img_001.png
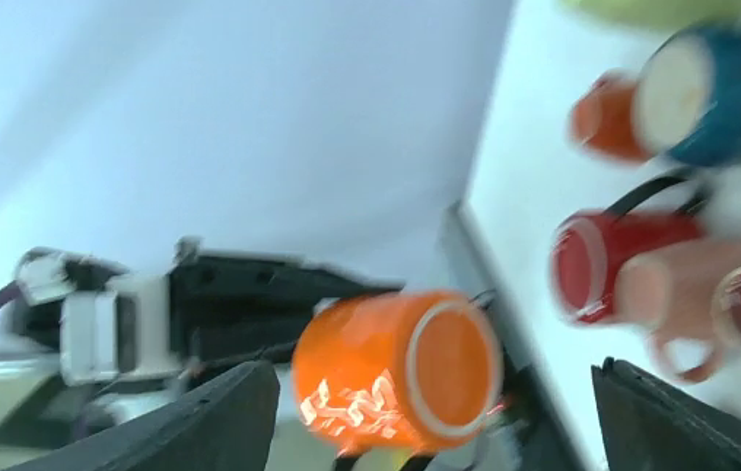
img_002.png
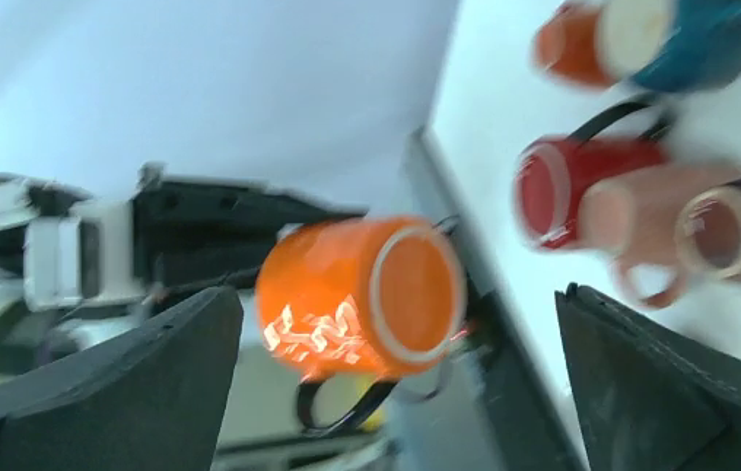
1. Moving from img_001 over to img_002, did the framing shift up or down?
Down
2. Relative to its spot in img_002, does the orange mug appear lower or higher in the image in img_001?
Lower
